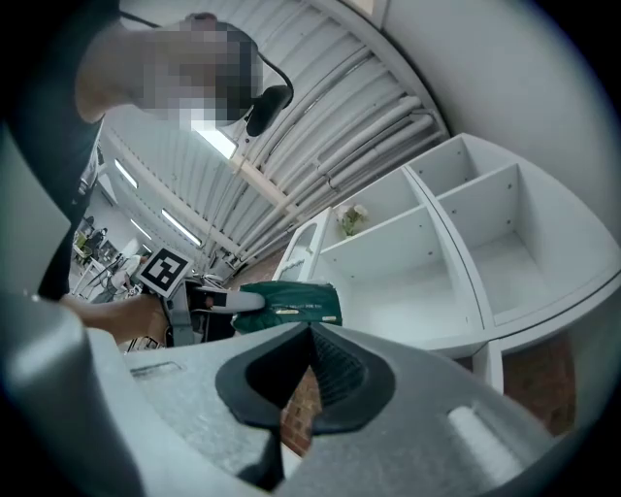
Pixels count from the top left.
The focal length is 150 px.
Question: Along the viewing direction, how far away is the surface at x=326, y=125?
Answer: 125cm.

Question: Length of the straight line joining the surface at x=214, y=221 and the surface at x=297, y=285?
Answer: 356cm.

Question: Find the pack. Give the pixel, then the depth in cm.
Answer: x=292, y=302, 22cm

